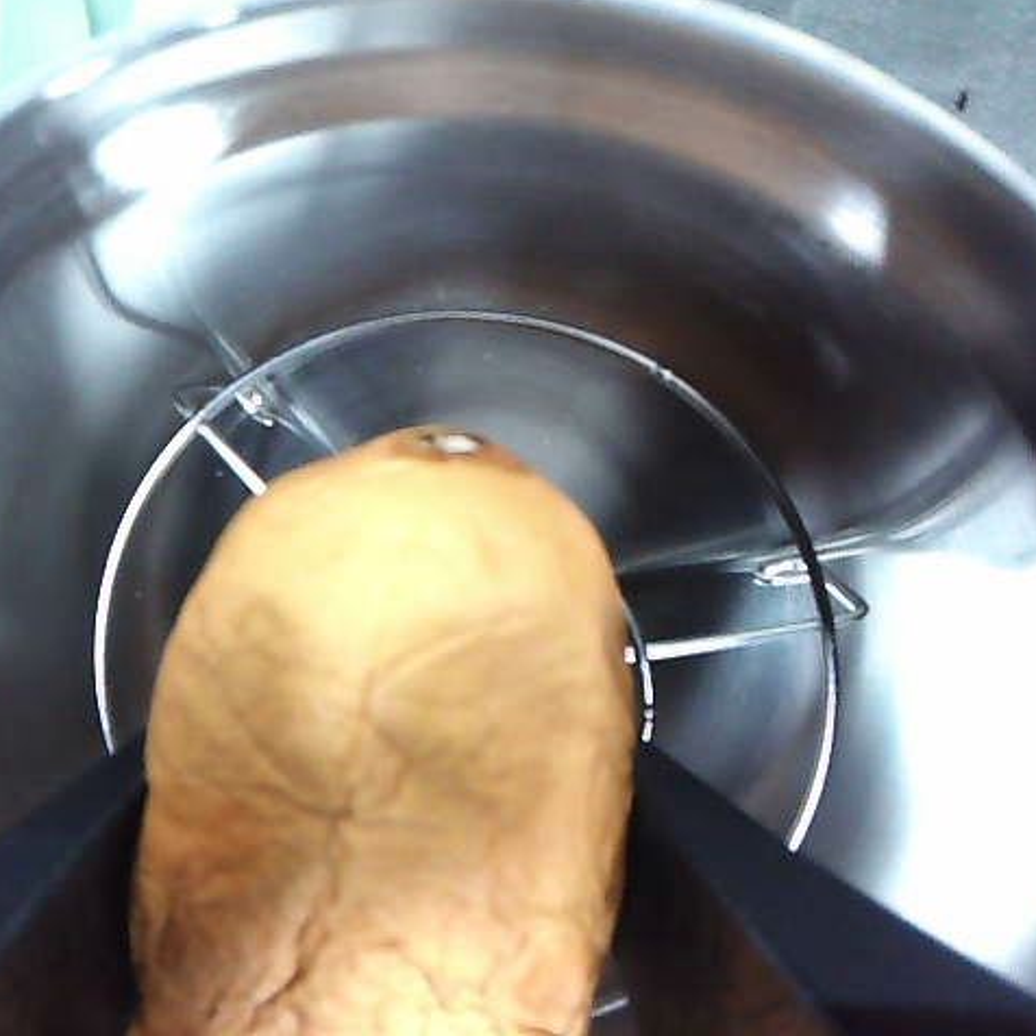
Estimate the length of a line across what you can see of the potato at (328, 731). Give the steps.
Real size ≈ 4.8 cm
Edges: (149, 731), (634, 731)
Apparent size = 634 - 149 = 485 px
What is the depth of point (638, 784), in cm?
9.9
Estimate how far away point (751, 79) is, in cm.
11.3
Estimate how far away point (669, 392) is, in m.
0.183
